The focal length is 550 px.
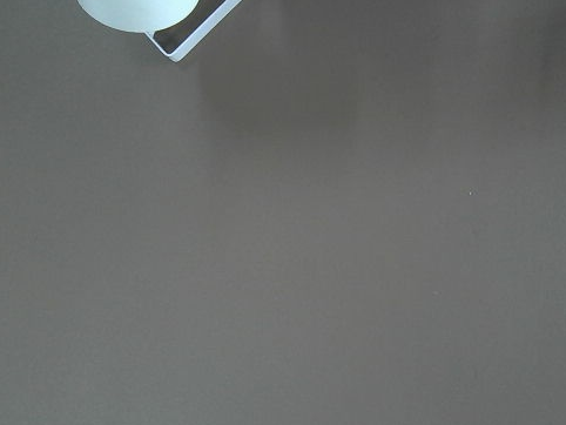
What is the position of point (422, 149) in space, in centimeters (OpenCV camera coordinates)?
(9.8, -4.4, 38.0)

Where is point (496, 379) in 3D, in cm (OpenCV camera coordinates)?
(14.5, 11.4, 36.5)

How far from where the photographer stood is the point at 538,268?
36.3 cm

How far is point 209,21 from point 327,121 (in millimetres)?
117

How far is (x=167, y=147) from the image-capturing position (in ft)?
1.360

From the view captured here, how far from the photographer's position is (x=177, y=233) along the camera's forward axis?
16.17 inches

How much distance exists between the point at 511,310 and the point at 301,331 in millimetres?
146

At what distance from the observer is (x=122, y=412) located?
1.357 feet

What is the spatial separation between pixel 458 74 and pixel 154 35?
0.744 feet

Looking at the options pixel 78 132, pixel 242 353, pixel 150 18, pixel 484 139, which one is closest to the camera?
pixel 150 18

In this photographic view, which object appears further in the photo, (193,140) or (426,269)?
(193,140)

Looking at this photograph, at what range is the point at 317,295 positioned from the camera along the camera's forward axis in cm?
39.0

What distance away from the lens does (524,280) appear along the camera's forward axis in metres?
0.364

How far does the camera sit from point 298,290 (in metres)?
0.392

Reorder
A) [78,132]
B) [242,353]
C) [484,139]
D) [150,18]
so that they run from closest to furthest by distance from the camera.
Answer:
[150,18] < [484,139] < [242,353] < [78,132]

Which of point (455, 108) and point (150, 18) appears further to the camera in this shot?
point (455, 108)

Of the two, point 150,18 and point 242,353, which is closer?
point 150,18

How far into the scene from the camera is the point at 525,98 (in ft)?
1.208

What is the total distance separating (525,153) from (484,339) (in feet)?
0.430

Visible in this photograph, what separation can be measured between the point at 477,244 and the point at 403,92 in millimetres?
119

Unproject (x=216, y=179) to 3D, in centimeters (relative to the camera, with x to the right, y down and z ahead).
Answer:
(-4.9, -2.5, 40.7)

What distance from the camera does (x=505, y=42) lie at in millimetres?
372

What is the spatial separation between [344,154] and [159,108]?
0.145 m
